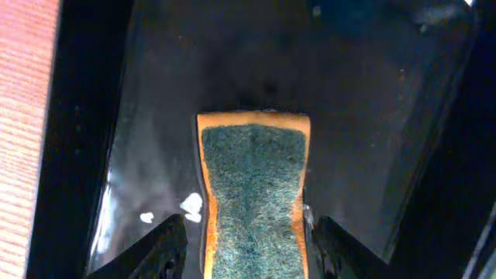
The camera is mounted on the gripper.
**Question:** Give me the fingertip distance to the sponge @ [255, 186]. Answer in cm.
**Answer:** That's about 2.1 cm.

